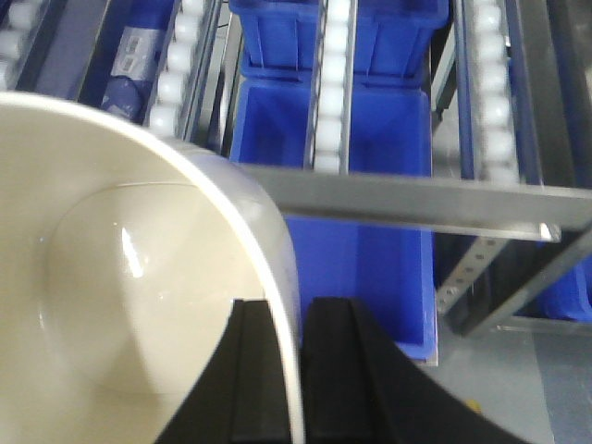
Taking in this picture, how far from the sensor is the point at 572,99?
1.388 feet

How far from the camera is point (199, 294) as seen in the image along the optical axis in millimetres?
175

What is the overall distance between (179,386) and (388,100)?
0.776 metres

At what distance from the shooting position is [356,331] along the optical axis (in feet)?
0.308

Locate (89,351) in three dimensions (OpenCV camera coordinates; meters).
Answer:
(-0.079, 0.055, 0.176)

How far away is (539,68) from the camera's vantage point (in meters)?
0.438

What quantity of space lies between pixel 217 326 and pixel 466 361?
1130mm

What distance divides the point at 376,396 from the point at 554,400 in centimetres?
125.5

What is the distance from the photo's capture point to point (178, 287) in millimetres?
177

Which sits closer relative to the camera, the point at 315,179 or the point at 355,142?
the point at 315,179

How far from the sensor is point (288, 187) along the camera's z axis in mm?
392

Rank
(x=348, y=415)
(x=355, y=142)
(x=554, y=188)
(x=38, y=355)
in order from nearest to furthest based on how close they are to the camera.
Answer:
(x=348, y=415) < (x=38, y=355) < (x=554, y=188) < (x=355, y=142)

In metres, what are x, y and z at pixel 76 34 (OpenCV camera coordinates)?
(-0.220, -0.174, 0.463)

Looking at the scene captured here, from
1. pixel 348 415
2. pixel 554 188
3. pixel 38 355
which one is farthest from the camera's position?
pixel 554 188

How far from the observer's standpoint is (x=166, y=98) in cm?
42.7

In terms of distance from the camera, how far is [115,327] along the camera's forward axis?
0.588 feet

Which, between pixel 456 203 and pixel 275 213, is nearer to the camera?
pixel 275 213

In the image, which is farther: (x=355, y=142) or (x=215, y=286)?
(x=355, y=142)

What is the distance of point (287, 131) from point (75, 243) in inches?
32.02

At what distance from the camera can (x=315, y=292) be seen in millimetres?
1004

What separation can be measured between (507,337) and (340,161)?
0.984m

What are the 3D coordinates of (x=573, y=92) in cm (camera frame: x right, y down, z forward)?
(25.3, -10.6, 42.3)

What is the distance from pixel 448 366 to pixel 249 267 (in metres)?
1.145
